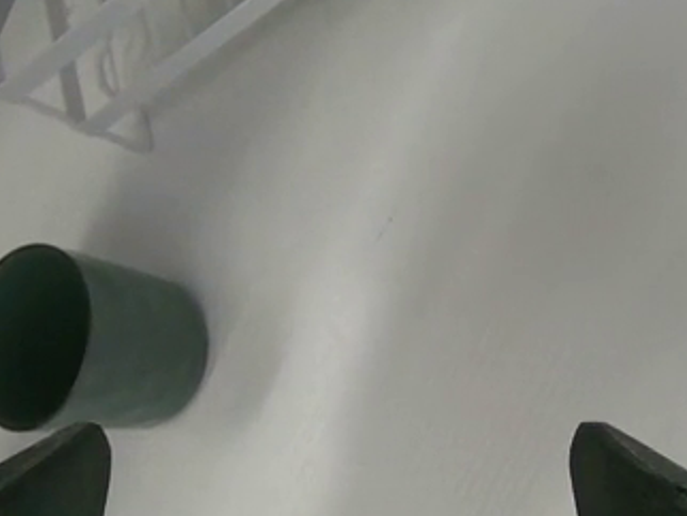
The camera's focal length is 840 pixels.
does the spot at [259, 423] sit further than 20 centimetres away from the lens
Yes.
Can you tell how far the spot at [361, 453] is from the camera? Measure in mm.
390 millimetres.
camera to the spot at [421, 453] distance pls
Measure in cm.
37.4 centimetres.
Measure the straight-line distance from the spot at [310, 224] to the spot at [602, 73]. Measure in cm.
15.7 centimetres.
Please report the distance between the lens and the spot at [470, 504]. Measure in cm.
35.7 centimetres.
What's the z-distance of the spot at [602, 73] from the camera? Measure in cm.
36.4 centimetres.
